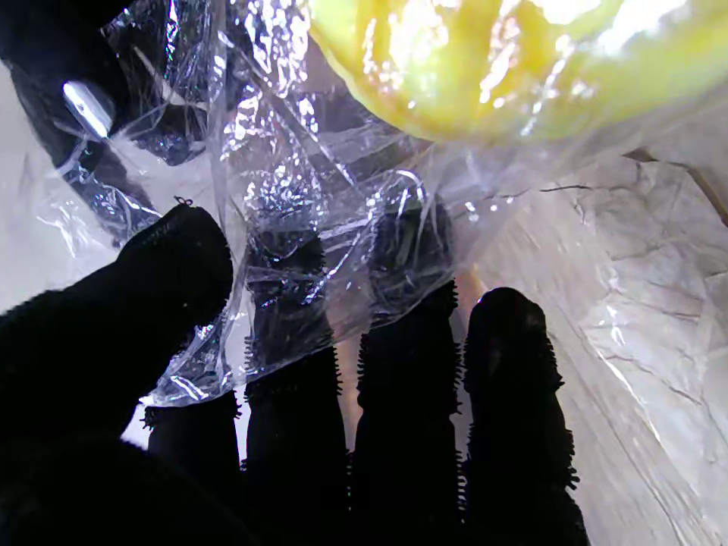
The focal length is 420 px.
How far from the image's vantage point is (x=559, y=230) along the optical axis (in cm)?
26.1

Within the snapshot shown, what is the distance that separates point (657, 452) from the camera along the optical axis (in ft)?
0.769

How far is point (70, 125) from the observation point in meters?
0.107

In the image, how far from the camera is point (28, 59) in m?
0.097

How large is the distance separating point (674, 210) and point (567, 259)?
108 mm

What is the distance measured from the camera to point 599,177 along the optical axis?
192 mm

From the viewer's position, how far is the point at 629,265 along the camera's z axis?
0.192 meters

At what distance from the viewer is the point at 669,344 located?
0.182 metres

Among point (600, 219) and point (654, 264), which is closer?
point (654, 264)

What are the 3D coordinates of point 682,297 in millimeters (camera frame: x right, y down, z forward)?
(115, 9, 167)

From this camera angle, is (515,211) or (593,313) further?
(515,211)

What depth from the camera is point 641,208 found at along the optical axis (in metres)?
0.172

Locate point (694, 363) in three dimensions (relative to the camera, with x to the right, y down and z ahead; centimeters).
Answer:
(12.4, 3.5, 17.2)

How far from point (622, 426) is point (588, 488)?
0.491 feet

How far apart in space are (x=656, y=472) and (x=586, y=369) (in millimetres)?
69

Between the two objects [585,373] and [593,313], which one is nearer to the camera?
[593,313]
